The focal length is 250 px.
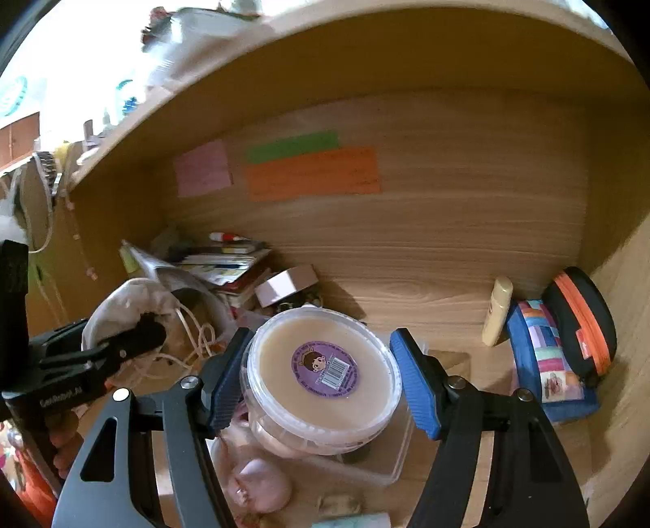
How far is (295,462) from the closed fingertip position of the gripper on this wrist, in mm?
195

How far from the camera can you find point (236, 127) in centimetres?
32.0

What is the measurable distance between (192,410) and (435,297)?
14.22 inches

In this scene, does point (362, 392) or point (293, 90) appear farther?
point (293, 90)

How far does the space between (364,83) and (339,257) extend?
0.818 ft

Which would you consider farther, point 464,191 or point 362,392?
point 464,191

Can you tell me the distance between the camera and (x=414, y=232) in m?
0.321

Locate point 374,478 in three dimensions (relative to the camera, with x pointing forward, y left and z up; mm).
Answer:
(136, -40, -156)

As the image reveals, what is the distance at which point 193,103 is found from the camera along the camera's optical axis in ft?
0.466

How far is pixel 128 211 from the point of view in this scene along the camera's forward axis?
0.392m

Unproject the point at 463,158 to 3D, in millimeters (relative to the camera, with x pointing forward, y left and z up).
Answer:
(249, -173, 136)

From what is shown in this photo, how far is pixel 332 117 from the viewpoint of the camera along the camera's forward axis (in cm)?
28.2

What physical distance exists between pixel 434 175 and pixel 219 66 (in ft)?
0.871

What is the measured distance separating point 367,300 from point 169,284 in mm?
345

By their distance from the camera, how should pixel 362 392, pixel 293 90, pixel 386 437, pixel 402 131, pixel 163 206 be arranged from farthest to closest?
pixel 163 206 > pixel 402 131 > pixel 386 437 > pixel 293 90 > pixel 362 392

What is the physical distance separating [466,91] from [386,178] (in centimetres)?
16.1

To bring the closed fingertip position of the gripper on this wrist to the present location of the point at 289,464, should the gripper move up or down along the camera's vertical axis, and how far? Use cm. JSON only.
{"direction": "down", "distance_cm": 17.6}

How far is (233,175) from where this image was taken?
37.5 centimetres

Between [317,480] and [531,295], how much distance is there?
15.10 inches

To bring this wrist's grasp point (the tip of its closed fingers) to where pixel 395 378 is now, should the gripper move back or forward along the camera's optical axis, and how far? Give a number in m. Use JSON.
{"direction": "back", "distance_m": 0.028}

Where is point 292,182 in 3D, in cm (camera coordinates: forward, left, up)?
(34.8, 4.2, 12.6)

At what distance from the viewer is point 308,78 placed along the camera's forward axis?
15.9 cm

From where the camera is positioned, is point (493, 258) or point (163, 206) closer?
point (493, 258)

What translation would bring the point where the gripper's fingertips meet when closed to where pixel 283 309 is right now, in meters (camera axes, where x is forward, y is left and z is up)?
(0.234, 0.057, -0.021)

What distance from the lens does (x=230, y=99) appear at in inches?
6.63

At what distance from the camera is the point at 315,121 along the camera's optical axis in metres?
0.291

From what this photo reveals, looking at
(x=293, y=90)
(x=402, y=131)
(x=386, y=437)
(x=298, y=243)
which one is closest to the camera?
(x=293, y=90)
